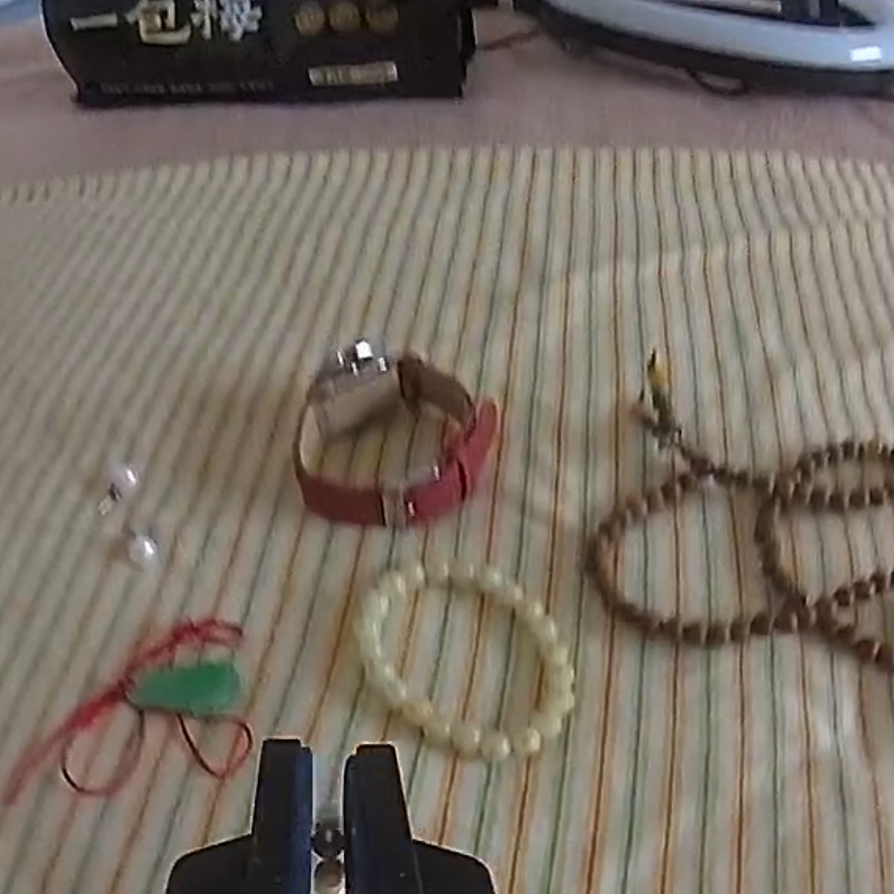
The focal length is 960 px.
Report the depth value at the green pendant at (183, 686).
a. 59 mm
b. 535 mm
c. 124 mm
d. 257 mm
d
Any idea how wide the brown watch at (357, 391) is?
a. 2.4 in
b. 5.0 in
a
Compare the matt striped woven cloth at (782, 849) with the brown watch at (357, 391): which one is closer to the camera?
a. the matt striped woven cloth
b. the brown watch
a
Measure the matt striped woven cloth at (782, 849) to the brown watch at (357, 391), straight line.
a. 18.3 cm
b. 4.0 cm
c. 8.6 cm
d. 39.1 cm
a
